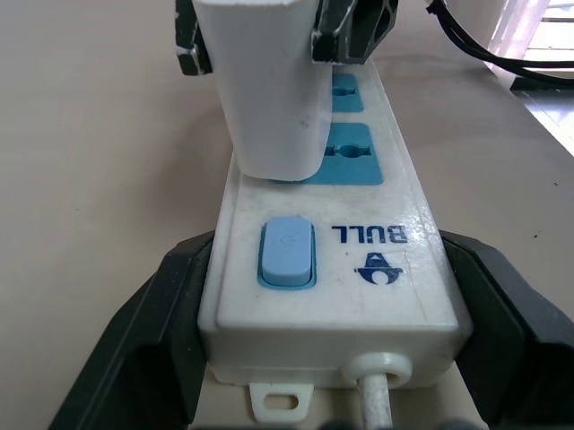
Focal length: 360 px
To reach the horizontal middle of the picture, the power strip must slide left.
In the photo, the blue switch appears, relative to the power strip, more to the left.
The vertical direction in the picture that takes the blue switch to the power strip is down.
